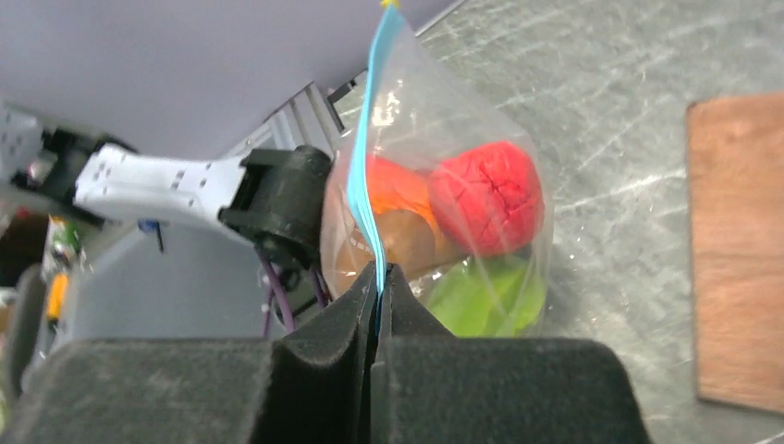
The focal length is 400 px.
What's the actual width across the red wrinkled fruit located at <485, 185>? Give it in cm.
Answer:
6.3
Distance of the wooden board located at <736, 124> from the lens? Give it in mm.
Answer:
291
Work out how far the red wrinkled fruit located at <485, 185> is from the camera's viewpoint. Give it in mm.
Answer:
219
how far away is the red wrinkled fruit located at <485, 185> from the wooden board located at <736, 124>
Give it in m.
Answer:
0.219
